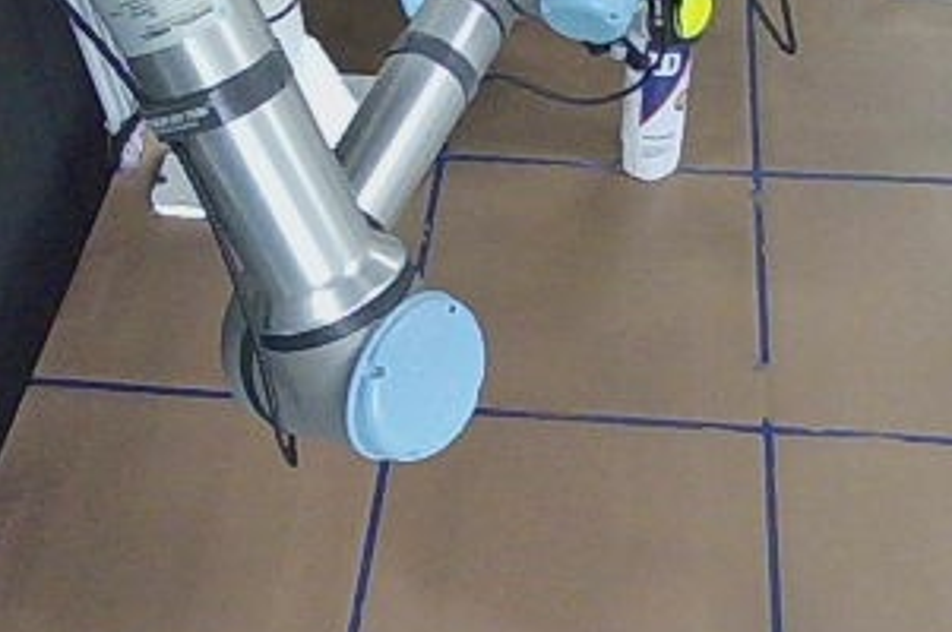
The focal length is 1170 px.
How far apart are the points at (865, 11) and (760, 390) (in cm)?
72.0
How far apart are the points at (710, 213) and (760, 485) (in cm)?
39.6
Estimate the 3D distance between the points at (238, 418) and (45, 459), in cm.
19.8
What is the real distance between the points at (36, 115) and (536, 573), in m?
0.870
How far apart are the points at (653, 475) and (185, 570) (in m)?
0.475
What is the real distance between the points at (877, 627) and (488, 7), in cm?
66.1
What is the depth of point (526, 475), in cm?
120.0
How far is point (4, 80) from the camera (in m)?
1.347
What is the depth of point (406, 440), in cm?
78.4
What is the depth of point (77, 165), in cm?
158.2
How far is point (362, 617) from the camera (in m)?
1.112
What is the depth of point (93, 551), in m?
1.150
